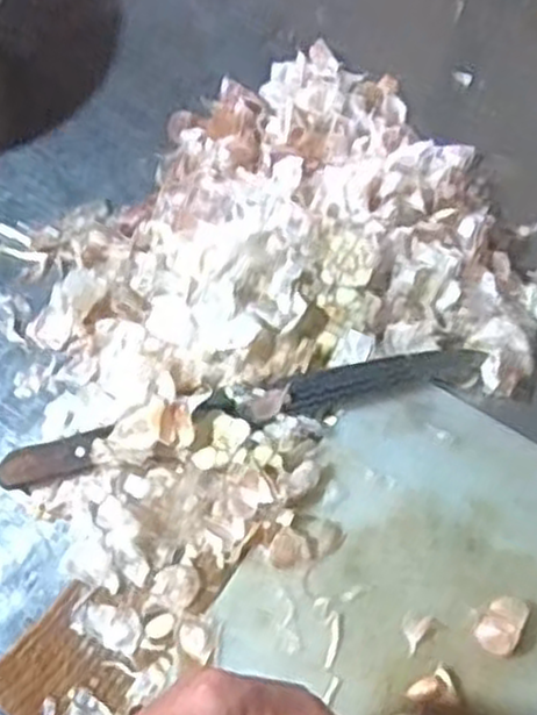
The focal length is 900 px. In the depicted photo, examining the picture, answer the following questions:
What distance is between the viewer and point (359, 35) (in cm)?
86.3

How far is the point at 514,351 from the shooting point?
701 millimetres

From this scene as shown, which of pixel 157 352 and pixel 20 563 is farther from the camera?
pixel 157 352

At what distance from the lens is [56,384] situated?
2.185 feet

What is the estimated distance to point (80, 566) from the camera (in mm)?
597

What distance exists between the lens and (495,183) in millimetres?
816

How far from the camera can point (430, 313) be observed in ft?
2.322

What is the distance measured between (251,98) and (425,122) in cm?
15.5

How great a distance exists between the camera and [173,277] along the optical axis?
66.7cm

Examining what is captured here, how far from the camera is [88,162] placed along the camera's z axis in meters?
0.766

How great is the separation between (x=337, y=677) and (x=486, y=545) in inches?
5.65

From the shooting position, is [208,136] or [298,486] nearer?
[298,486]

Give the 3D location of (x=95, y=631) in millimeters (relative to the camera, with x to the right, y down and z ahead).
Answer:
(-116, 185, 579)

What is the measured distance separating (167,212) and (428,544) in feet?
1.037

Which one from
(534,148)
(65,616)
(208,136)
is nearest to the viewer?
(65,616)

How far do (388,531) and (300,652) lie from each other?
0.108 meters

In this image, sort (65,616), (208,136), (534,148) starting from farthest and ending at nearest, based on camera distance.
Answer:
(534,148), (208,136), (65,616)

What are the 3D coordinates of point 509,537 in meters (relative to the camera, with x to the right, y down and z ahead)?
(0.169, 0.129, 0.642)

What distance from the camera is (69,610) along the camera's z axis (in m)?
0.584

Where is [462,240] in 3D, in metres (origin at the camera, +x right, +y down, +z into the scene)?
(0.142, -0.083, 0.710)

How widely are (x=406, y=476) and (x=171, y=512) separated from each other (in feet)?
0.564

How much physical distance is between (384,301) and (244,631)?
0.878 feet
